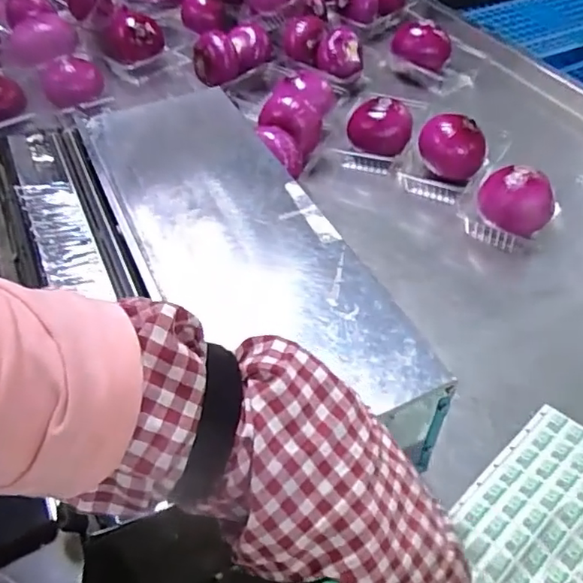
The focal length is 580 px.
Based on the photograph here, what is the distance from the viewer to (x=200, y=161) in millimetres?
635

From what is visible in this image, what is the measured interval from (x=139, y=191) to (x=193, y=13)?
69.7 centimetres

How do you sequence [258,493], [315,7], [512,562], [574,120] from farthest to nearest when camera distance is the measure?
[315,7]
[574,120]
[512,562]
[258,493]

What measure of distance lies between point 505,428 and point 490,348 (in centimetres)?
10.2

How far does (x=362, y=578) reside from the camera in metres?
0.286

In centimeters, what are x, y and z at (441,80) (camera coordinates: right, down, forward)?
(26.9, -37.8, 104.6)

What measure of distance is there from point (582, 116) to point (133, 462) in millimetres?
1015

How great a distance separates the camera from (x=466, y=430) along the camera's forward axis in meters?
0.600

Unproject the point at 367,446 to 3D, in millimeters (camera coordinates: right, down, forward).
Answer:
(39, 80, 299)

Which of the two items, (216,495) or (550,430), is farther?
(550,430)

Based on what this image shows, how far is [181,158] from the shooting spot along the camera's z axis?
64.0 cm

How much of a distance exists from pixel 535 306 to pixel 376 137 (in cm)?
35.2

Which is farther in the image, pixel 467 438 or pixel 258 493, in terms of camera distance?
pixel 467 438

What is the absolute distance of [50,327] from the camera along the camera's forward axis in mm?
234

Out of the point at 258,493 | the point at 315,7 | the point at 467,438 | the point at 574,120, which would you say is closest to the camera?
the point at 258,493

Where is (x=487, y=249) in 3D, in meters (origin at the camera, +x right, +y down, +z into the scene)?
(0.264, -0.057, 0.785)

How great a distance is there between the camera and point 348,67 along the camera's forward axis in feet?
3.347

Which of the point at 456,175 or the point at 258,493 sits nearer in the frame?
the point at 258,493

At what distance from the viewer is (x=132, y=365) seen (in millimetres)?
247

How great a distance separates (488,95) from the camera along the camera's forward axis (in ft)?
3.482

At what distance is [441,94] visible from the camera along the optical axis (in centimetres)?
105.6

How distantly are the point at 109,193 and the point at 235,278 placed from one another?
171 mm

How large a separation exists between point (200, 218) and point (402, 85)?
667 millimetres
